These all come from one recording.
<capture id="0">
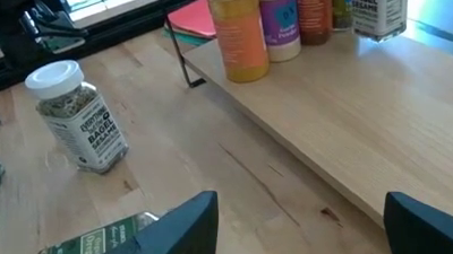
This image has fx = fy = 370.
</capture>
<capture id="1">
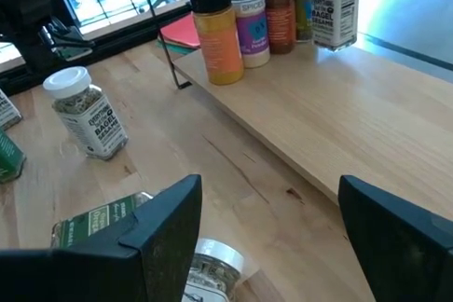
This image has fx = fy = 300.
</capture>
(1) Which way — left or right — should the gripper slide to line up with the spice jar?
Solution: Left
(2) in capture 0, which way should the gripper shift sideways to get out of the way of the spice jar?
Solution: Right
